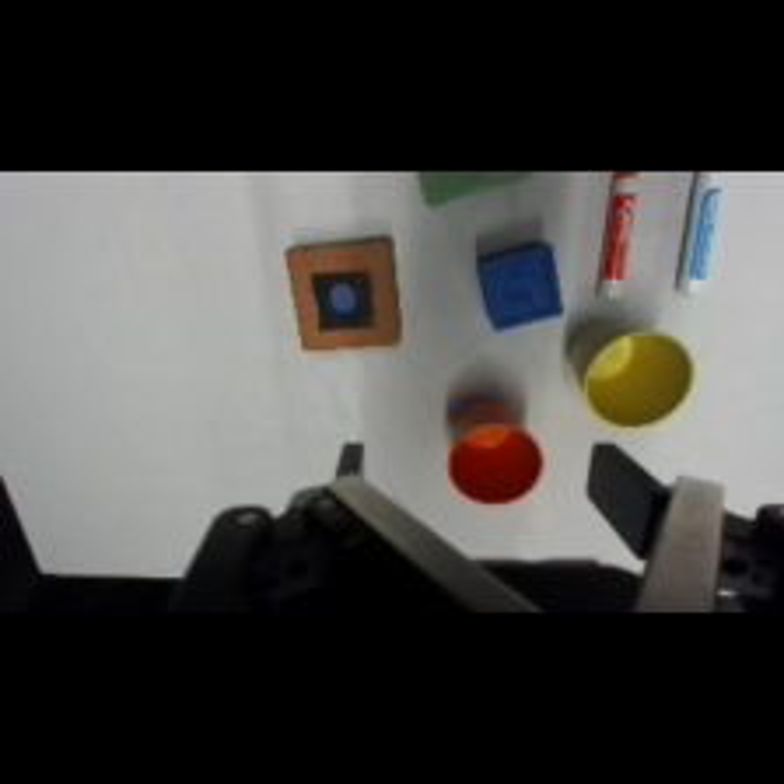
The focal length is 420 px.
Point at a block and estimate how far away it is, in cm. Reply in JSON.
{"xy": [519, 288], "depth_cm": 34.4}
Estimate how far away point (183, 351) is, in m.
0.44
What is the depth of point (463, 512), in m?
0.48
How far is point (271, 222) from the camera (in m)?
0.39
